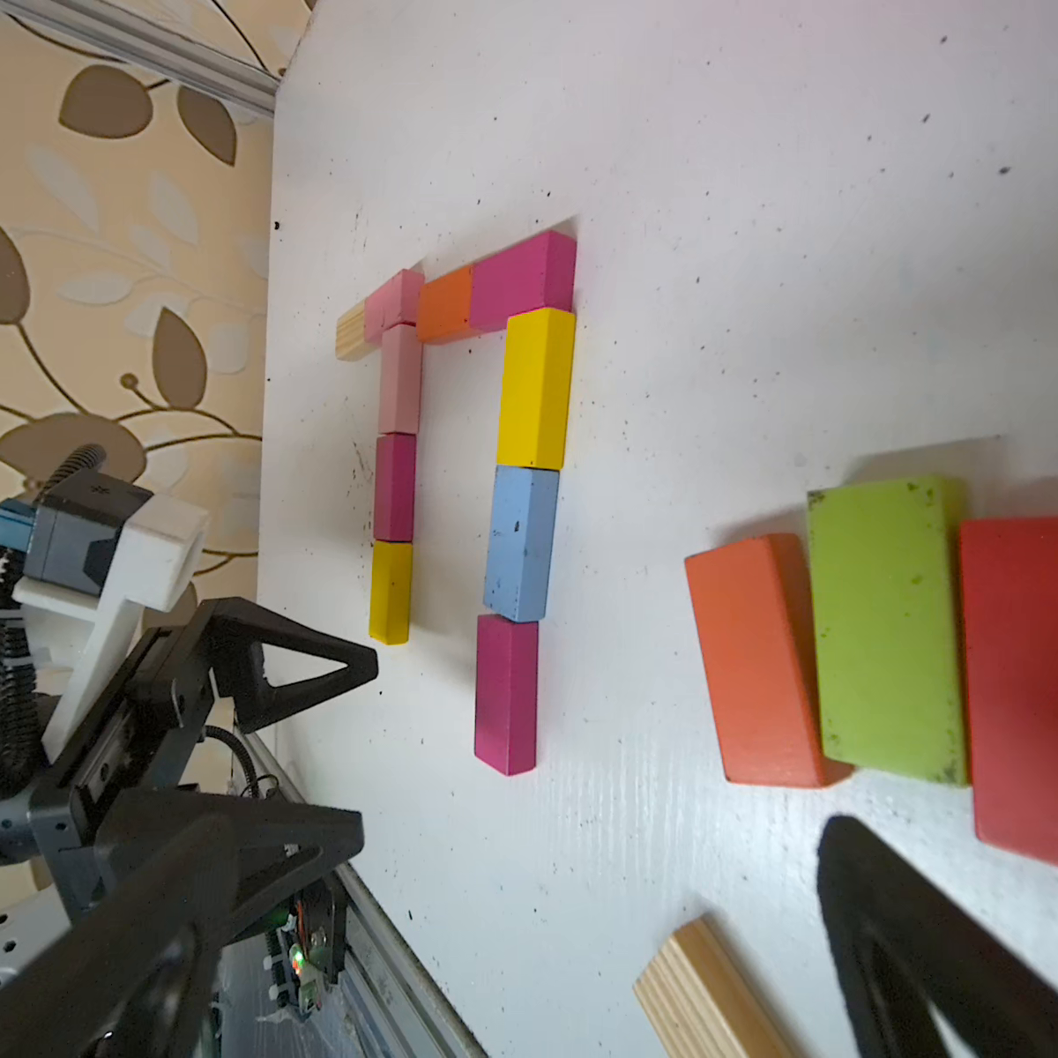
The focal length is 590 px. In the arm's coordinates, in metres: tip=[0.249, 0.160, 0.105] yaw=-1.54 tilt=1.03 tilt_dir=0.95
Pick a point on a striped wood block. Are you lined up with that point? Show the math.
Striped wood block: pixel (703, 999)
Spot straight below the gripper: (804, 758)
Offset right in the picture ≈ -0.034 m
Offset up in the picture ≈ -0.071 m
Picture right, in the arm's axes = (cos(yaw), sin(yaw)) = (cos(-1.54), sin(-1.54)) = (0.031, -1.000)
Picture up, in the arm's axes = (-sin(yaw), cos(yaw)) = (1.000, 0.031)
Move = offset right * picture right + offset up * picture up = -0.034 * (0.031, -1.000) + (-0.071) * (1.000, 0.031) = (-0.072, 0.032) m
Goal = tip + move = (0.249, 0.160) + (-0.072, 0.032) = (0.177, 0.192) m
Distance to move = sqrt((-0.072)^2 + 0.032^2) = 0.079 m
Lined up (within 0.02 m)? 0.079 >= 0.02, so no
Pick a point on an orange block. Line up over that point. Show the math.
Orange block: pixel (754, 659)
Spot straight below the gripper: (804, 758)
Offset right in the picture ≈ -0.012 m
Offset up in the picture ≈ 0.021 m
Picture right, in the arm's axes = (cos(yaw), sin(yaw)) = (cos(-1.54), sin(-1.54)) = (0.031, -1.000)
Picture up, in the arm's axes = (-sin(yaw), cos(yaw)) = (1.000, 0.031)
Move = offset right * picture right + offset up * picture up = -0.012 * (0.031, -1.000) + 0.021 * (1.000, 0.031) = (0.021, 0.013) m
Goal = tip + move = (0.249, 0.160) + (0.021, 0.013) = (0.270, 0.173) m
Distance to move = sqrt(0.021^2 + 0.013^2) = 0.025 m
Lined up already (within 0.02 m)? 0.025 >= 0.02, so no
